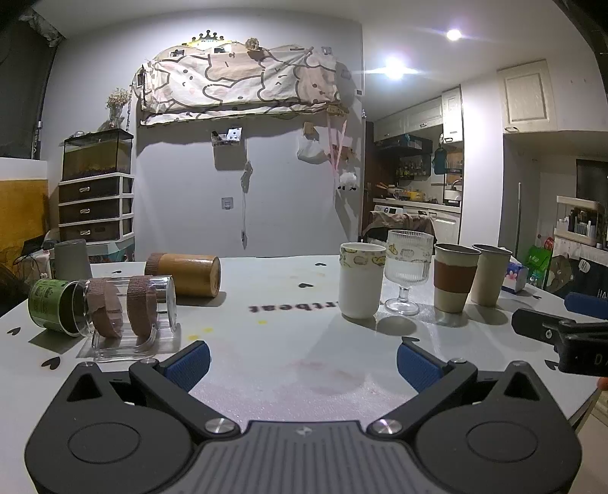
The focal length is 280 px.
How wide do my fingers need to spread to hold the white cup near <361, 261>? About 6.0 cm, judging by the image.
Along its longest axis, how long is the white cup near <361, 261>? 10.8 cm.
